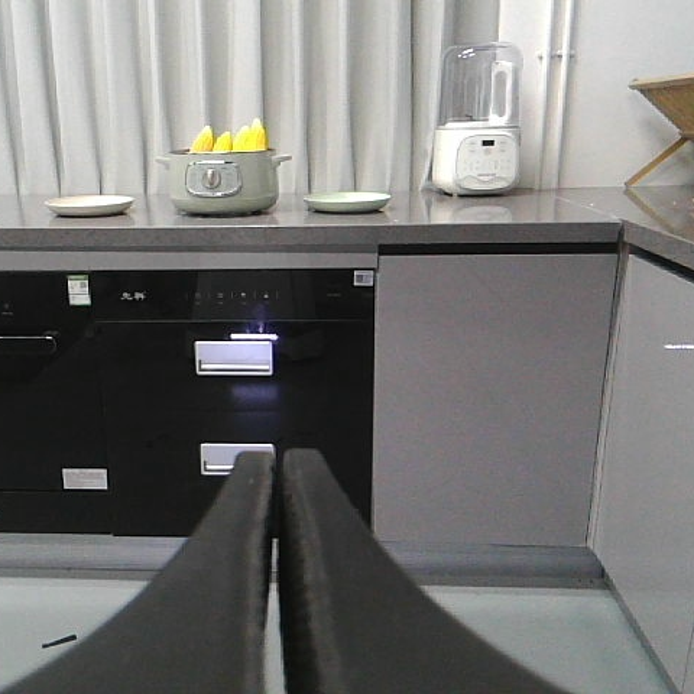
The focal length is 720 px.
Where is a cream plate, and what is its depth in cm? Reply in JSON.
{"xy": [353, 201], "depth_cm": 152.2}
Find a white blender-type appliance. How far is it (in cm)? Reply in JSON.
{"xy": [474, 162], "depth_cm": 175.0}
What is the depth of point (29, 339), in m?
1.538
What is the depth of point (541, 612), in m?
1.497
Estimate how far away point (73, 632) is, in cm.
154.3
